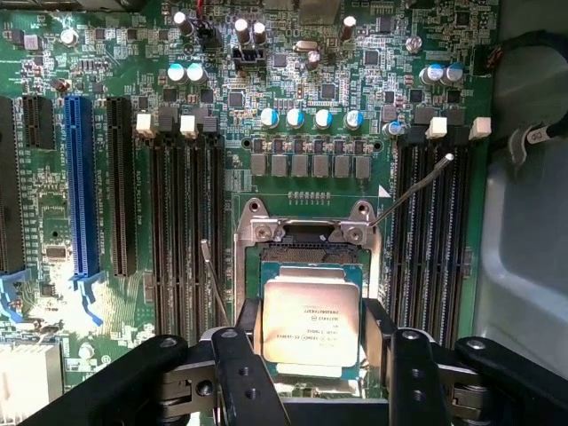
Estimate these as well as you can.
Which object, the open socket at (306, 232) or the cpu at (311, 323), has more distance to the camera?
the open socket
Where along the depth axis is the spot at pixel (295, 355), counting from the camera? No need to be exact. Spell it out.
one hundred forty-three millimetres
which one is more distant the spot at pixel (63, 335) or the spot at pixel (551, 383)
the spot at pixel (63, 335)
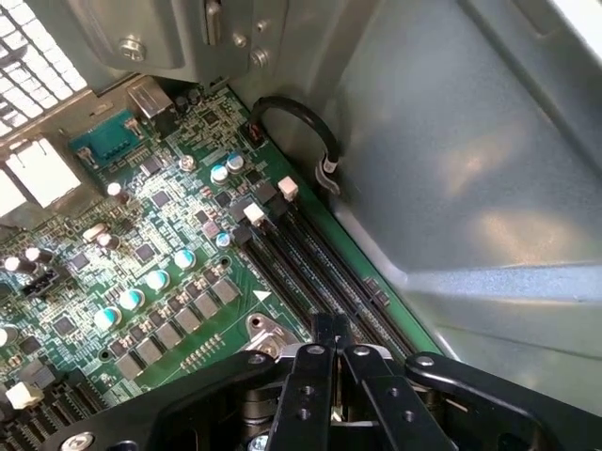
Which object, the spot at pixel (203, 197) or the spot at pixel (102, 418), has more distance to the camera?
the spot at pixel (203, 197)
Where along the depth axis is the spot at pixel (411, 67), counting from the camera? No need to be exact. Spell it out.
ninety-one millimetres
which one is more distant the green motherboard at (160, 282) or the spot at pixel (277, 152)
the spot at pixel (277, 152)
